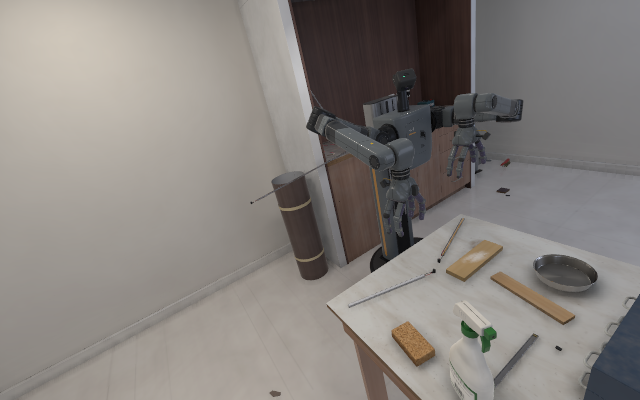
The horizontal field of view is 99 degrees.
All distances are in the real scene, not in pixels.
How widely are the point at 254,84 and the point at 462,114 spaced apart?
1.72m

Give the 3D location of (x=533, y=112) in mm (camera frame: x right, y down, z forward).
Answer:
(2476, -1015, 3206)

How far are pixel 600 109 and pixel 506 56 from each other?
1.09 metres

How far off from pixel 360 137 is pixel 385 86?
2319mm

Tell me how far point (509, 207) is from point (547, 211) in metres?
0.29

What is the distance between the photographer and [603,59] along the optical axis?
258.3 centimetres

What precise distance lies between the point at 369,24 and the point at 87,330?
11.535 feet

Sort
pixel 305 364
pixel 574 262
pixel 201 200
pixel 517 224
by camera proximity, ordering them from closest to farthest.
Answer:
1. pixel 574 262
2. pixel 305 364
3. pixel 201 200
4. pixel 517 224

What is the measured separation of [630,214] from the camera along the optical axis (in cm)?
222.5

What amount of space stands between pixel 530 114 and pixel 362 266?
2.76m

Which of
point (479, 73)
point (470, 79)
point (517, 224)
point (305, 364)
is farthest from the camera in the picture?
point (479, 73)

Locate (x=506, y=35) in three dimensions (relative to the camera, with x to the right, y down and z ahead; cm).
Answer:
(211.3, -186.4, 313.3)

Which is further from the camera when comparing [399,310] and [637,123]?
[637,123]

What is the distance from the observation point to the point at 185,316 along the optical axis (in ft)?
7.55

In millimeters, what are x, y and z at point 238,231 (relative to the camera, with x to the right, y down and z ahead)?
(-737, 285, 2500)

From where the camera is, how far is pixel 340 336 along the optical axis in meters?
1.80

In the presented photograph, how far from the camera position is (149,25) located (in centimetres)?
183.1

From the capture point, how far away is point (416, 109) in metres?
1.43

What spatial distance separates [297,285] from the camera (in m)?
2.34

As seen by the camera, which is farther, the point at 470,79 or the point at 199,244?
the point at 470,79

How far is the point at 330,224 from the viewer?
2240 millimetres

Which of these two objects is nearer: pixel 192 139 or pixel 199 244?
pixel 192 139

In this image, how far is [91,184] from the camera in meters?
1.87
